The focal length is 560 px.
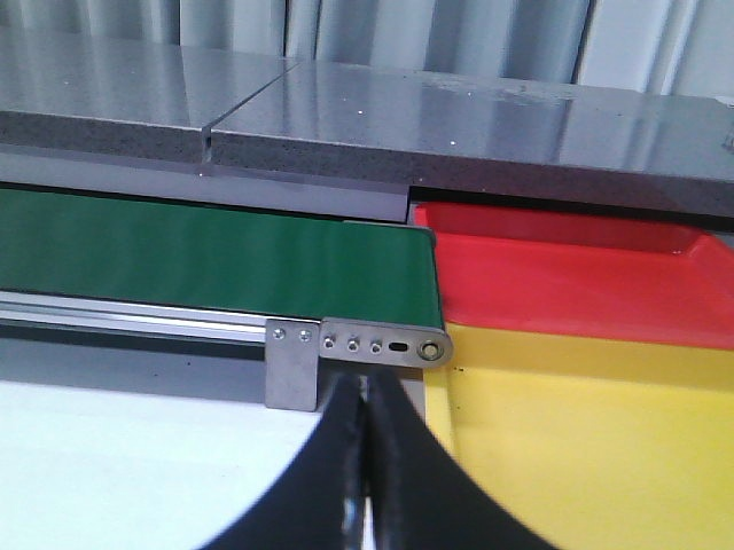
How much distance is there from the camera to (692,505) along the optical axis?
12.57 inches

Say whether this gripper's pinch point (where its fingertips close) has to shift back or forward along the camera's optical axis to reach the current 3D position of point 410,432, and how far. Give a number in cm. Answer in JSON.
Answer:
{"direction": "back", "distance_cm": 2.9}

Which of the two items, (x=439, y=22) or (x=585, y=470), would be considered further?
(x=439, y=22)

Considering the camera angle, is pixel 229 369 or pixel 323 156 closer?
pixel 229 369

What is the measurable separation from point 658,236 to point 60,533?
604mm

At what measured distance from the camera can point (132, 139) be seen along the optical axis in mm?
606

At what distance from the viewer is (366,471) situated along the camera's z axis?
0.090 m

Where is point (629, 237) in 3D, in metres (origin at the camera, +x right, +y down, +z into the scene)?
(0.291, -0.026, 0.623)

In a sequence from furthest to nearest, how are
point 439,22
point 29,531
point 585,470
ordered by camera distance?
point 439,22 → point 585,470 → point 29,531

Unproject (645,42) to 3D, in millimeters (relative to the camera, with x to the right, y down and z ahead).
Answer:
(555, -432, 1124)

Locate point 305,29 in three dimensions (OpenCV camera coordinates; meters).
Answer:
(-0.119, -0.475, 1.159)

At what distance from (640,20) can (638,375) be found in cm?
95.0

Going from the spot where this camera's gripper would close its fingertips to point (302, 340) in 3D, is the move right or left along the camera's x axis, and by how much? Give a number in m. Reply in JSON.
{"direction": "left", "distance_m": 0.040}

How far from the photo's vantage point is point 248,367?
40.5 centimetres

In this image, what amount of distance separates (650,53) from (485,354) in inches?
38.74

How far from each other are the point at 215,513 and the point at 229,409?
7.8cm

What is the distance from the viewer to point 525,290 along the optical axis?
533mm

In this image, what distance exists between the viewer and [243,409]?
36.6 cm

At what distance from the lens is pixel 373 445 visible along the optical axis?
0.295 ft

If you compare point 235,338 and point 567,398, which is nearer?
point 235,338

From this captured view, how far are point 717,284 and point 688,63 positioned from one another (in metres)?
0.778

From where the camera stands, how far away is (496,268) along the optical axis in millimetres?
568

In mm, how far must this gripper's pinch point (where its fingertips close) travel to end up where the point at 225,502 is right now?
223

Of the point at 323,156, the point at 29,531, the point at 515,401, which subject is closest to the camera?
the point at 29,531

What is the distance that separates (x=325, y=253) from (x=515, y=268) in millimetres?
236

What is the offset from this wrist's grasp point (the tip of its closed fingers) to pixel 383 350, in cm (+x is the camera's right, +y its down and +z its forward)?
(0.9, 2.2, 22.5)

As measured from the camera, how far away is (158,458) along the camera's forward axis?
325mm
